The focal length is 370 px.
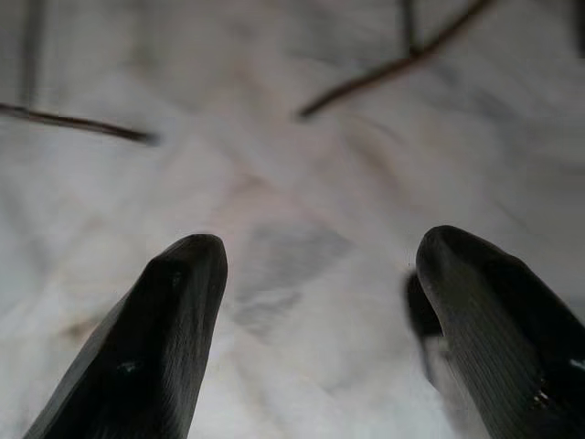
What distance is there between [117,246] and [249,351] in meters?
0.366

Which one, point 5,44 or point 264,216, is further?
point 5,44

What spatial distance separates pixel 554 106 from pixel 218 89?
72.7cm

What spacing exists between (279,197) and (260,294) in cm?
20.1

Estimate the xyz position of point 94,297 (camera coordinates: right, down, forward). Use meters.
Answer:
(-0.428, 0.163, 0.782)

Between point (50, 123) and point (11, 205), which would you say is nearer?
point (50, 123)

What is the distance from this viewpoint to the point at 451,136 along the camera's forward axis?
783 millimetres

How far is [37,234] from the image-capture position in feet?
2.715

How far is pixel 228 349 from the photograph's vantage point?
0.687 m

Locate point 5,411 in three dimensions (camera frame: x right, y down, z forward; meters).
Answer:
(-0.624, 0.410, 0.797)

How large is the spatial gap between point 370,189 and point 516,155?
1.091 feet

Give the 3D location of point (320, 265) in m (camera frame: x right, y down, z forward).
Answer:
(0.047, 0.085, 0.700)

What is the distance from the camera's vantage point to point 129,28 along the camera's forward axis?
0.849 metres

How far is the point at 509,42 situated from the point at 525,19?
0.062m

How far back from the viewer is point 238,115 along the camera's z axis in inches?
31.03

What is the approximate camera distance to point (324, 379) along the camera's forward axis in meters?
0.636

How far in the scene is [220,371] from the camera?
684mm

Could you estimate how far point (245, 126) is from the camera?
78.4 cm

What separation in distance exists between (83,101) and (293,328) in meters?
0.703

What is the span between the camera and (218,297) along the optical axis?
0.326 ft
